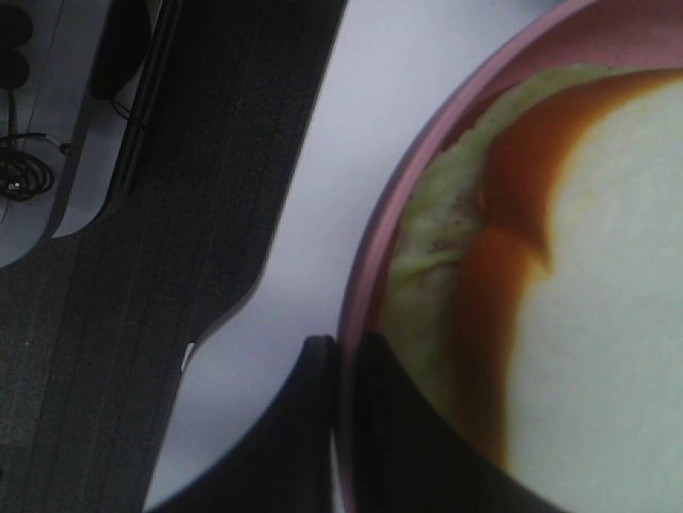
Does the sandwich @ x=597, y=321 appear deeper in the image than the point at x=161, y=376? no
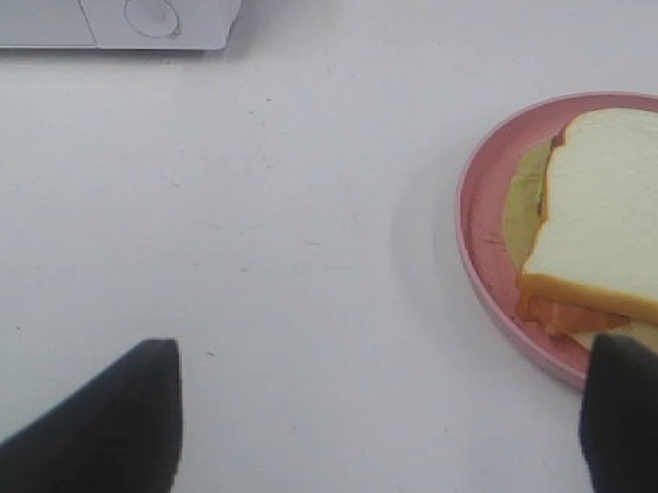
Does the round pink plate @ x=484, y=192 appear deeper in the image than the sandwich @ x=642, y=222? yes
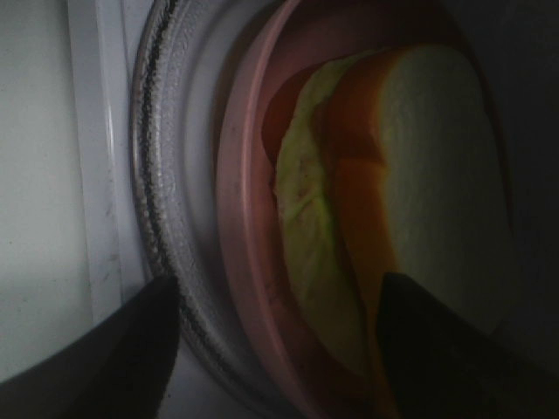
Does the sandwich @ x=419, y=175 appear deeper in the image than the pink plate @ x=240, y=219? yes
